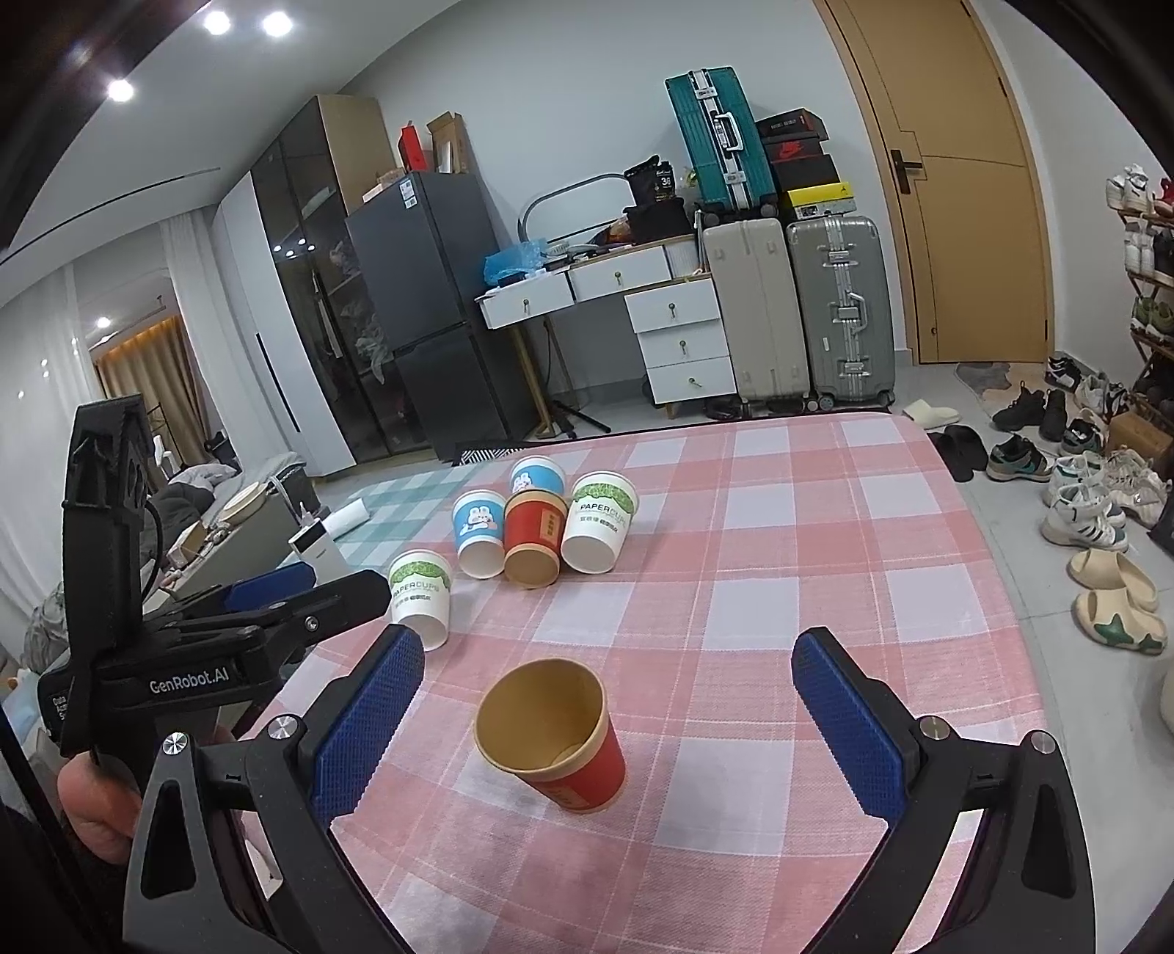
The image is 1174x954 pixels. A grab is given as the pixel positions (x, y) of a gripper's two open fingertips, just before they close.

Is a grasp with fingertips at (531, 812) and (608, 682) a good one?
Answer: Yes

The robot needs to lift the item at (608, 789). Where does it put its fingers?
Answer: [[492, 782], [621, 693]]

